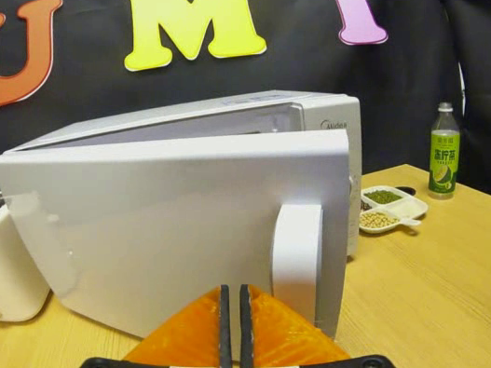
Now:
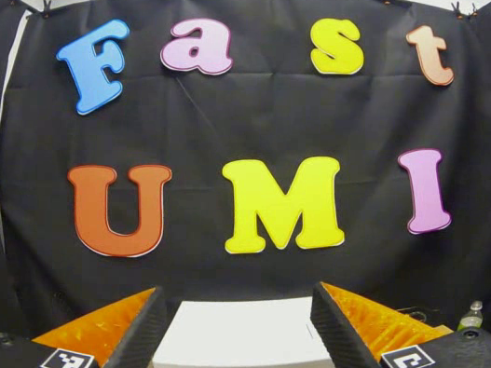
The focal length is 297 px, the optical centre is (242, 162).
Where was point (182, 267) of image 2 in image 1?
[81, 101]
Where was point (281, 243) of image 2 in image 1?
[191, 53]
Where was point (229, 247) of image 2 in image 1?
[130, 63]
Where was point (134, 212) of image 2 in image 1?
[22, 49]
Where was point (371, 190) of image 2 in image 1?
[290, 1]
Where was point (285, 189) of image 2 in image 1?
out of view
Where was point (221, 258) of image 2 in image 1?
[125, 82]
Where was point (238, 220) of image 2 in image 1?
[138, 33]
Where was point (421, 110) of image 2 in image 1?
out of view
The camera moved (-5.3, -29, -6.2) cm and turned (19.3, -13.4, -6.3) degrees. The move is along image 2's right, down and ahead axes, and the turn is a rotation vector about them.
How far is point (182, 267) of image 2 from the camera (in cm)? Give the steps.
Same point in image 1: (81, 101)
Lens distortion: too large to triangulate
Estimated depth: about 74.9 cm
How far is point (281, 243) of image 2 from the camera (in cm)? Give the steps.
Same point in image 1: (191, 53)
Lens distortion: too large to triangulate
Estimated depth: about 78.2 cm
